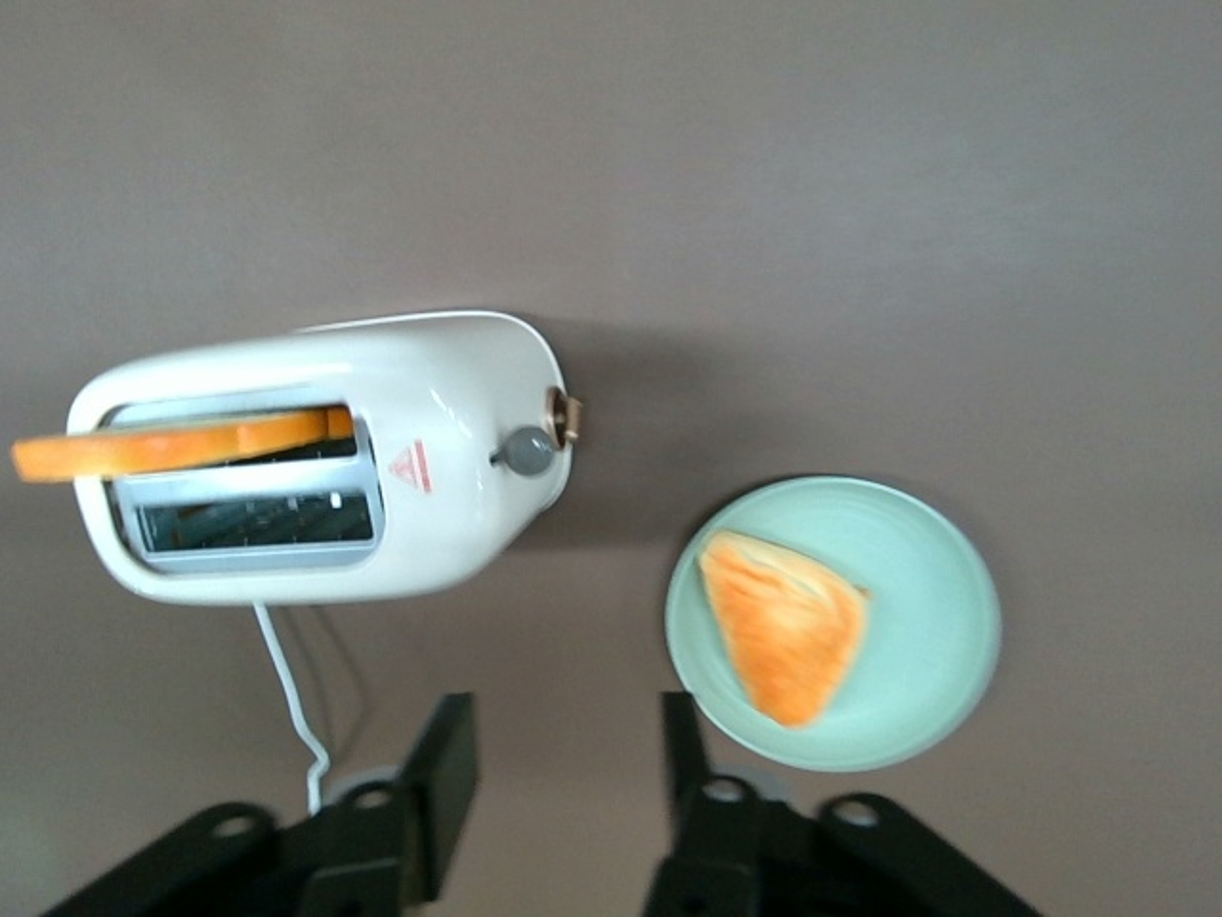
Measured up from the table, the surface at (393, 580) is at 6 inches.
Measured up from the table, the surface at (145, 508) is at 6 inches.
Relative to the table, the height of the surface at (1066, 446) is 0 inches.
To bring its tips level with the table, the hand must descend 13 inches.
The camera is 18 inches above the table.
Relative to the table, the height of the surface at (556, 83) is 0 inches.
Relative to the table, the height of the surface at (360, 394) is 6 inches.
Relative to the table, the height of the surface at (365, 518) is 6 inches.
